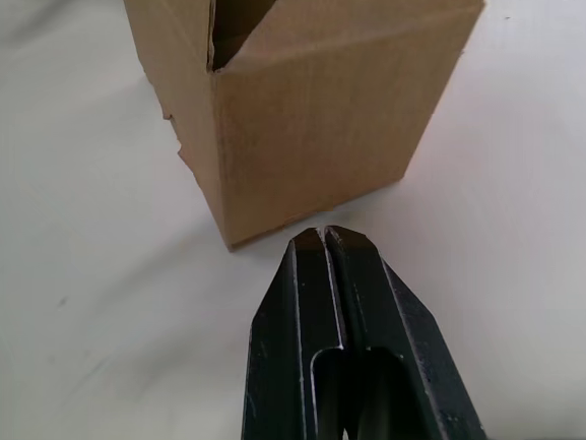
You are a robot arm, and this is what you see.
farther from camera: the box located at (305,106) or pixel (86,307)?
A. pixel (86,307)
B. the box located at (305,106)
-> A
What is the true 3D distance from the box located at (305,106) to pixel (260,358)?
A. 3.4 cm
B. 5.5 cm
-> B
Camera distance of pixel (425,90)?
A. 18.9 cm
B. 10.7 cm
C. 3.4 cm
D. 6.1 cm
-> B
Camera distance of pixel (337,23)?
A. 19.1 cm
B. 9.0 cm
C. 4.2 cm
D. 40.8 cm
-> B
